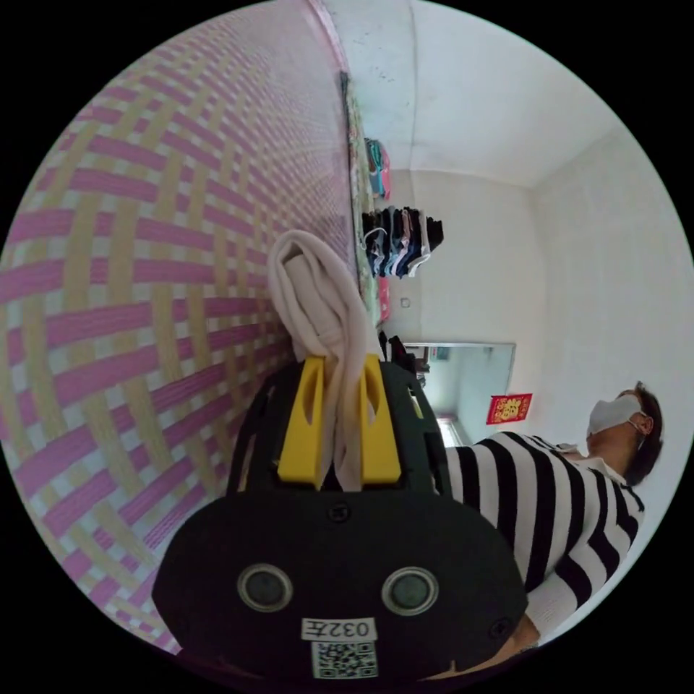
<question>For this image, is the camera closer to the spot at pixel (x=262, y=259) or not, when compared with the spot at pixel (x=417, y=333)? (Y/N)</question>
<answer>Y</answer>
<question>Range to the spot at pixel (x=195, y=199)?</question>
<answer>0.078 meters</answer>
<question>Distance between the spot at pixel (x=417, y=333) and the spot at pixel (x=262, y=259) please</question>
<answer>1.954 meters</answer>
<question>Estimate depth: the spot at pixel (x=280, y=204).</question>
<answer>0.168 meters</answer>
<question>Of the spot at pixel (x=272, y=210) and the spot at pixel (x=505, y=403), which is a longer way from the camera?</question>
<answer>The spot at pixel (x=505, y=403)</answer>
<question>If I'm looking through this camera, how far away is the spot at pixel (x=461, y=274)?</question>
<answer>1.707 meters</answer>
